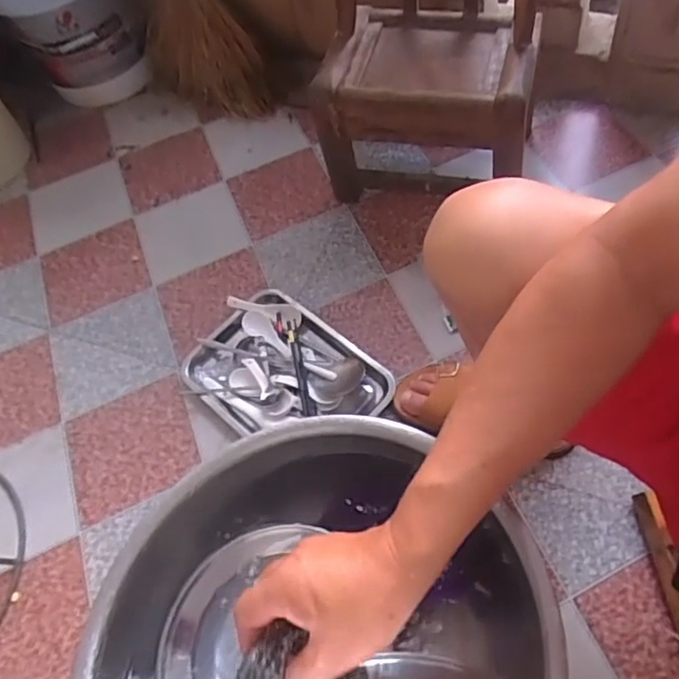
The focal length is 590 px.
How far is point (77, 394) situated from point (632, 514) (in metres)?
0.87

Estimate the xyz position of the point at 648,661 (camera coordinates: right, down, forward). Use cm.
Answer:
(36.8, 38.0, 67.2)

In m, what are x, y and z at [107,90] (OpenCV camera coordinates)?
(-0.500, -0.553, 1.343)

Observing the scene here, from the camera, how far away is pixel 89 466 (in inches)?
37.77

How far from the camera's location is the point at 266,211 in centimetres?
115.6

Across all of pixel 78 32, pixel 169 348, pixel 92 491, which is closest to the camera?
pixel 92 491

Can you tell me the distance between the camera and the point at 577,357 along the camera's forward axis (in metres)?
0.35

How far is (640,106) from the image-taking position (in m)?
1.04

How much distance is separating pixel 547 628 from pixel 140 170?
114.7 cm

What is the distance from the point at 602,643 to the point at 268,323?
658 mm

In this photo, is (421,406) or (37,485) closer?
(421,406)

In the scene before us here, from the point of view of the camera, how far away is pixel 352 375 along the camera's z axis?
0.86 metres

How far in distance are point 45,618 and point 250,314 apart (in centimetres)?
49.5

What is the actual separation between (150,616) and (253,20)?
1168 millimetres

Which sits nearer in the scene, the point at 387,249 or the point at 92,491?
the point at 92,491

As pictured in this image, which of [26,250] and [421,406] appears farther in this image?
[26,250]

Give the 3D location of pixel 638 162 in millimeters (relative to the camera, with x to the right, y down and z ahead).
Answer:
(548, -326, 989)

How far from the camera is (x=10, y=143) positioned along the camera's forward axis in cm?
132.3

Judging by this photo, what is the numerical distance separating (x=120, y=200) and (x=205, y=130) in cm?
22.6

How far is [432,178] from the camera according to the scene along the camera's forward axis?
3.358ft

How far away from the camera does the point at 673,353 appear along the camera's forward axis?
397 mm

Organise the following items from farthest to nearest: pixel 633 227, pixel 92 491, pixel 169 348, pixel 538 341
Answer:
pixel 169 348 → pixel 92 491 → pixel 538 341 → pixel 633 227

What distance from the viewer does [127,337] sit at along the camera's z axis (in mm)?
1061
